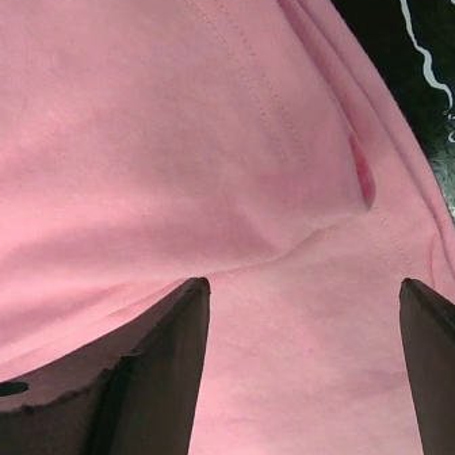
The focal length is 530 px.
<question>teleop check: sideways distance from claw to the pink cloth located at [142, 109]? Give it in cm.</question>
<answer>left: 5.2 centimetres</answer>
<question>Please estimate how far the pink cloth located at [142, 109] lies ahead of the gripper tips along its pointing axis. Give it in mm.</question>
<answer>about 57 millimetres</answer>
